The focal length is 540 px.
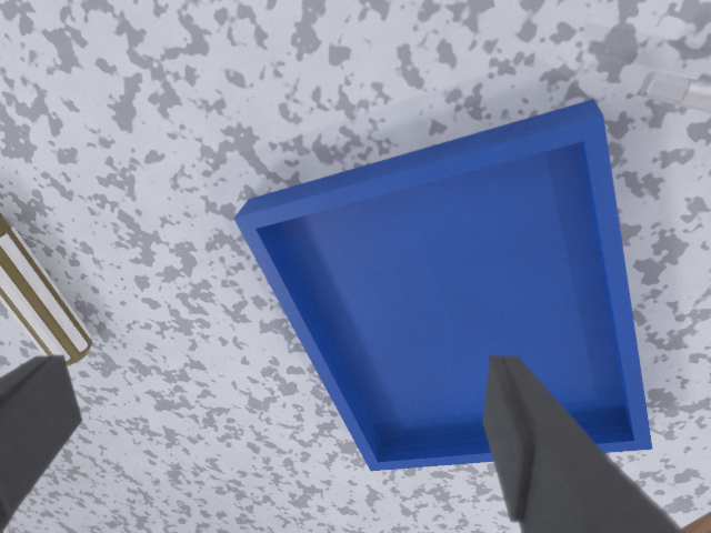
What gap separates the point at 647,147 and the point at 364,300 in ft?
0.382

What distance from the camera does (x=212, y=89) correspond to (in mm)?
189

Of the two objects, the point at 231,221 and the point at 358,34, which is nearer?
the point at 358,34

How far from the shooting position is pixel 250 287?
23.6cm

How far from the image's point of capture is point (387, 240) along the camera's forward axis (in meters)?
0.206

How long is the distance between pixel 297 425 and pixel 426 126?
17.5cm

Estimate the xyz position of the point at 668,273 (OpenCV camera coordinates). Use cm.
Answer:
(11.4, 0.3, 19.6)

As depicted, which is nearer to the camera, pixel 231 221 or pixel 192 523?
pixel 231 221

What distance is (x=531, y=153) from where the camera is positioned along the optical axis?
0.540 ft

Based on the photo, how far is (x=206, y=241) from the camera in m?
0.227

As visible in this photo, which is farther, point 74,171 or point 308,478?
point 308,478

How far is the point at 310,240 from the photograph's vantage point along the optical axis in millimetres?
213

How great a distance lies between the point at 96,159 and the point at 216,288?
7.2cm

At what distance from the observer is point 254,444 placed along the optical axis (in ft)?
0.983

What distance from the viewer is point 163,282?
0.244m

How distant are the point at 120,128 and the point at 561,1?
15.8 cm

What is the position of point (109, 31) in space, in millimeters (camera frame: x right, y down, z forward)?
(-84, -81, 184)
